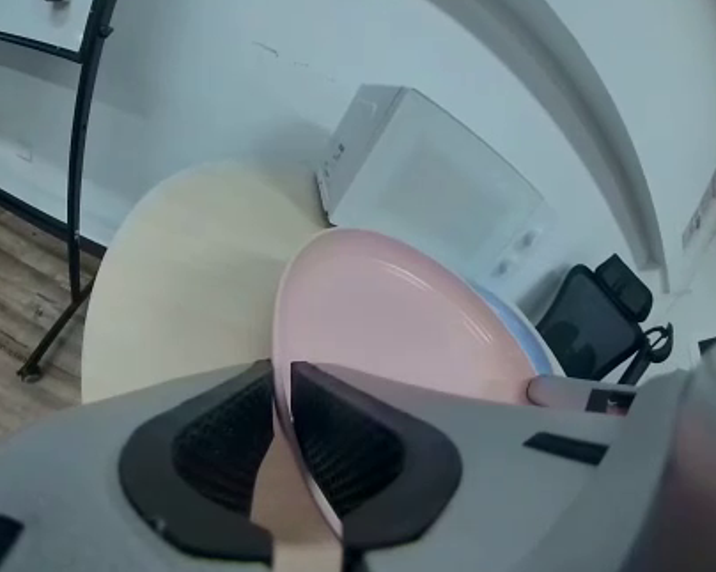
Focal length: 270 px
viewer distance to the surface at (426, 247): 19.7 in.
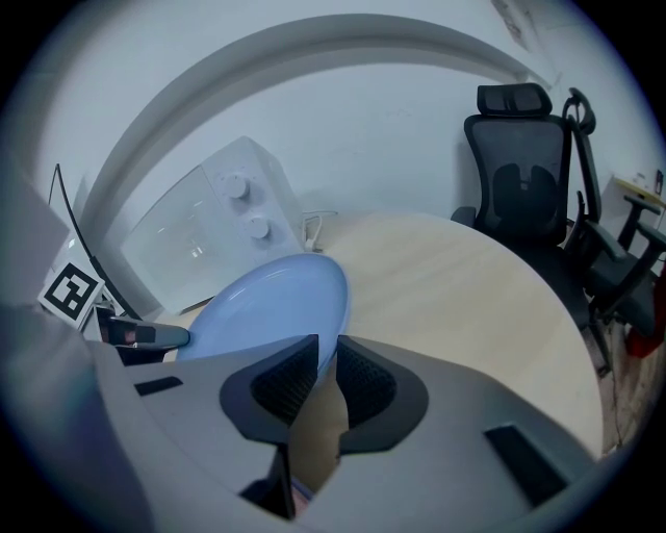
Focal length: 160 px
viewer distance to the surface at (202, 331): 7.0 in.
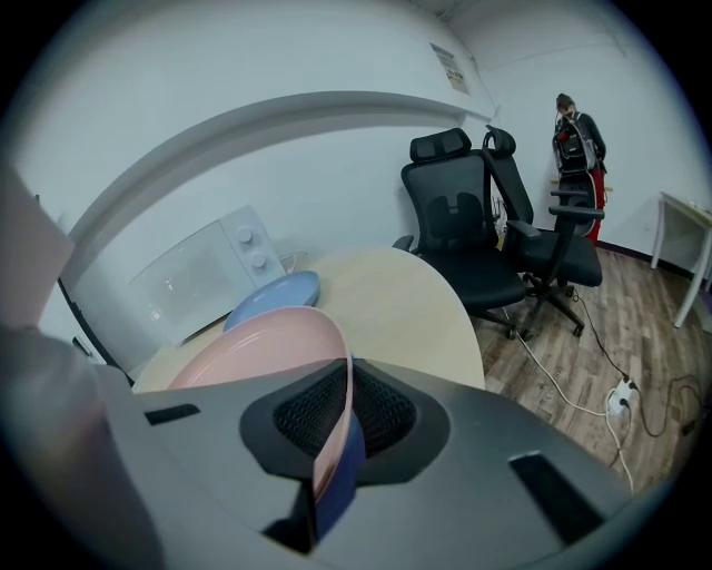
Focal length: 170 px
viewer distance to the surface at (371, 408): 3.3 in.
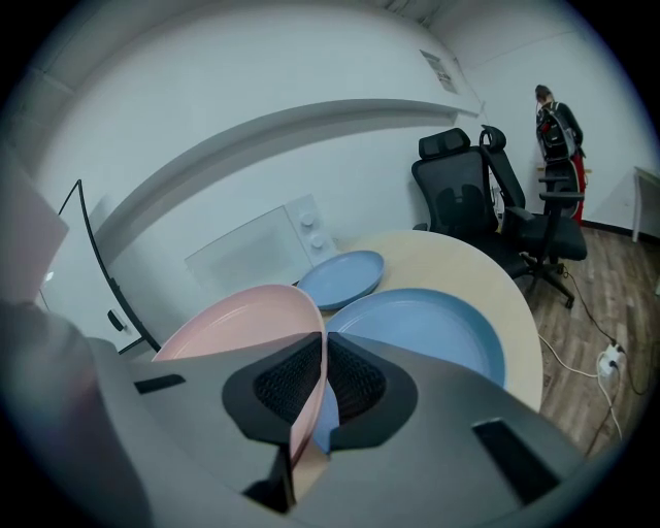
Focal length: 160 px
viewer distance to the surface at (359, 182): 36.3 in.
